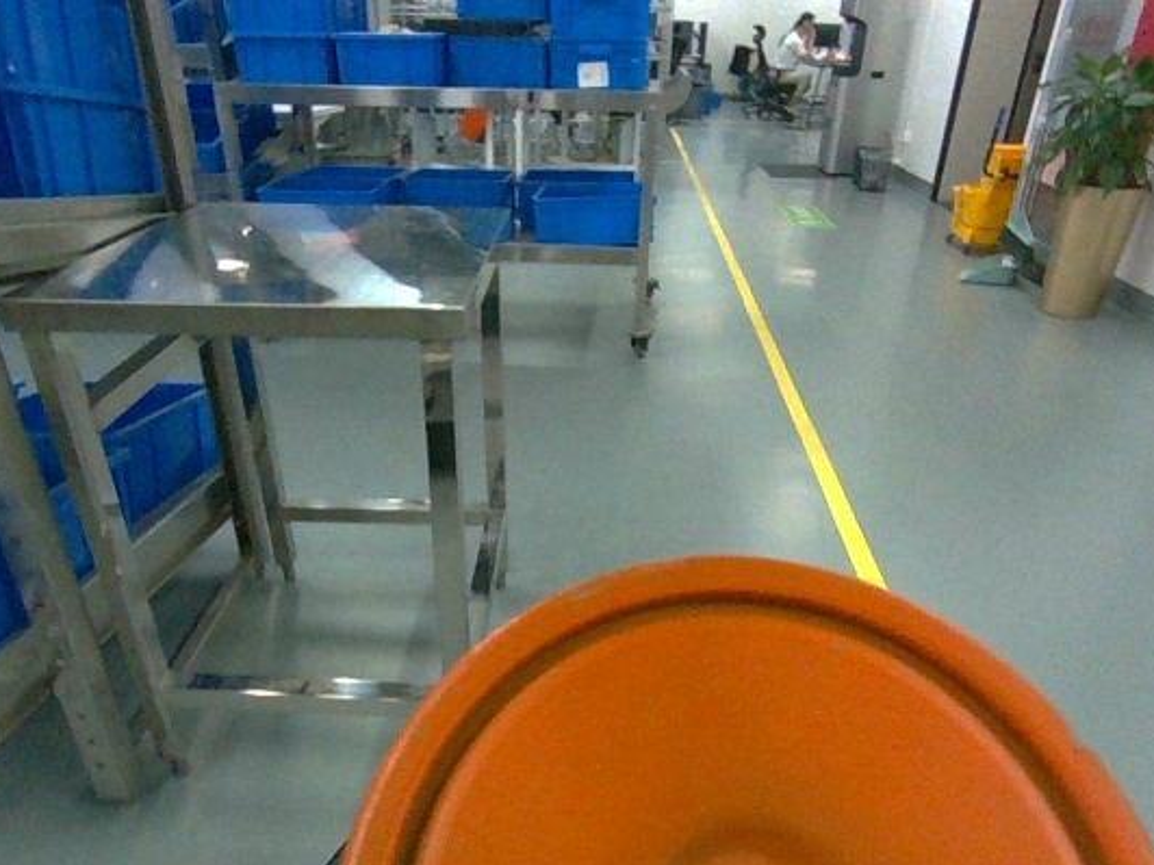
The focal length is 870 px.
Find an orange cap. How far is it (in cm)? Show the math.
Position in the image: (762, 824)
Opposite edges: (365, 797), (1126, 797)
Size in the image = 1126 − 365 = 761 px
Actual size ≈ 6.5 cm
Distance = focal length × actual size / size in the image = 870 × 6.5 / 761 = 7.4 cm
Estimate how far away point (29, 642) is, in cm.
115.8
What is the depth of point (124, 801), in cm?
135.0
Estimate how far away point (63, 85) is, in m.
1.258
